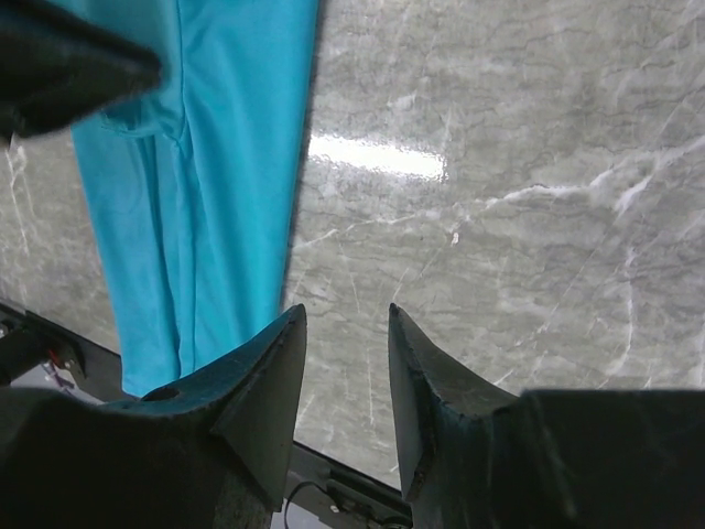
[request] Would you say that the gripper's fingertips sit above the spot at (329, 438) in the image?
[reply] Yes.
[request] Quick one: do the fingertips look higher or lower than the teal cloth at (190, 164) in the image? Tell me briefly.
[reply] The fingertips are lower in the image.
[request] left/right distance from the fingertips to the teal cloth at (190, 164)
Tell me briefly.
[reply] Maybe 12.5 centimetres to the left.
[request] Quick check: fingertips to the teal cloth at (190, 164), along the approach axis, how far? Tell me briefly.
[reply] 18.2 centimetres along the approach axis.
